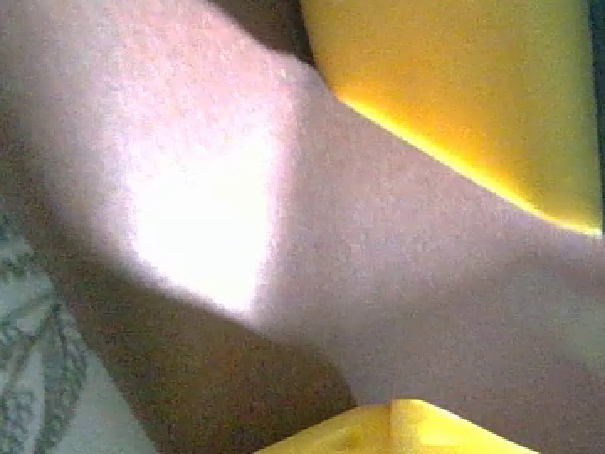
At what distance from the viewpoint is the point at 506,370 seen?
108 mm

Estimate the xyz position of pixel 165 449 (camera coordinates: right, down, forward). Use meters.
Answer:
(-0.016, 0.026, 0.080)

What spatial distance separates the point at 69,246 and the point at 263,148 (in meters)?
0.024

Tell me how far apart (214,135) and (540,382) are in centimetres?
7.4

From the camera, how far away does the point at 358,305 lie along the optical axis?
0.090m

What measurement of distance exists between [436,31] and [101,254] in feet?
0.138

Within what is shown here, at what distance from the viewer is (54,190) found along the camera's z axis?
2.73 inches

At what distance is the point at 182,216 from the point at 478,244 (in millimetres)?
47

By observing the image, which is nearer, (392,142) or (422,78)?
(422,78)

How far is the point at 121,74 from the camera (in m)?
0.071

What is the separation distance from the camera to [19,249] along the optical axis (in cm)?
6.9

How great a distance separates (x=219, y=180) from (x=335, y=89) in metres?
0.018

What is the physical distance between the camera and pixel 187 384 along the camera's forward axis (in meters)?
0.080

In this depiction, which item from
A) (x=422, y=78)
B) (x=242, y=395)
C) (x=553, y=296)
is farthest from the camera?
(x=553, y=296)

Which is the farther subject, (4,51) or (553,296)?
(553,296)

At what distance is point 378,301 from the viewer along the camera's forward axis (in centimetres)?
9.2

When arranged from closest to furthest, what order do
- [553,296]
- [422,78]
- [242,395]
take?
1. [422,78]
2. [242,395]
3. [553,296]

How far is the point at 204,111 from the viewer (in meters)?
0.076

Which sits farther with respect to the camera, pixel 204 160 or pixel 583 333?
pixel 583 333

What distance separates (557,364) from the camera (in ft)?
0.379

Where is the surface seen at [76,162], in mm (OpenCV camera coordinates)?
(-23, -7, 70)

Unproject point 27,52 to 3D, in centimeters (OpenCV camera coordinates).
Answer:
(-2.7, -1.7, 6.6)

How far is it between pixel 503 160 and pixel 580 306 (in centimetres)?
6.9
